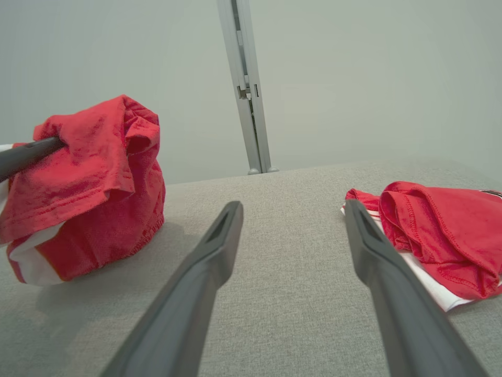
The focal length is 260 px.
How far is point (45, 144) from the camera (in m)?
0.216
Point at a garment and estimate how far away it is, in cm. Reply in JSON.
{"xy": [91, 173], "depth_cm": 21.0}
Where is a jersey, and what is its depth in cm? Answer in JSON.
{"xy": [473, 235], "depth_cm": 25.7}
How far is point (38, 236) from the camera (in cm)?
22.1
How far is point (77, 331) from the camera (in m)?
0.240
